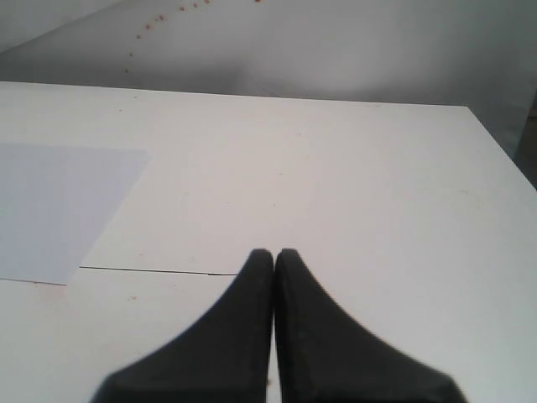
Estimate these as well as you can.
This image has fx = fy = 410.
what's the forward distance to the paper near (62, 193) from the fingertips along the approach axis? 30.7 cm
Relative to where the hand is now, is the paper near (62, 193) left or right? left
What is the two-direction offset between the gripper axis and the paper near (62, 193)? left 21.2 cm, down 8.7 cm
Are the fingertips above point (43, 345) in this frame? yes
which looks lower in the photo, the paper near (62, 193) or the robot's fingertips the robot's fingertips
